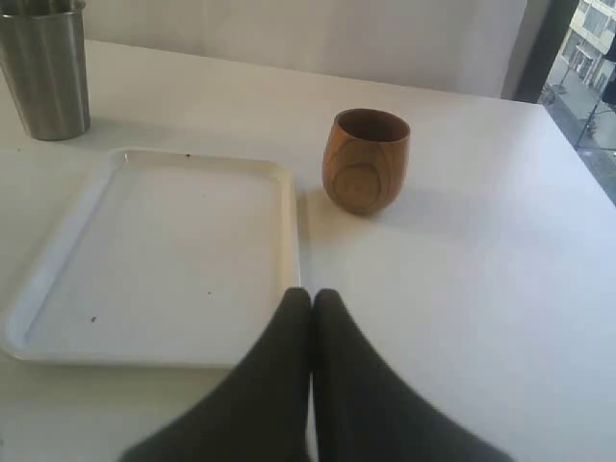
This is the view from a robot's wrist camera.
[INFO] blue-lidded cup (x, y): no blue-lidded cup visible
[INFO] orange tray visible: no
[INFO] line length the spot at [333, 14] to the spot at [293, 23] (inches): 2.3
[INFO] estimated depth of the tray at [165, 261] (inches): 14.1
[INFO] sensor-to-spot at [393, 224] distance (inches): 16.9
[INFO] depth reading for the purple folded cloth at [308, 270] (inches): not found
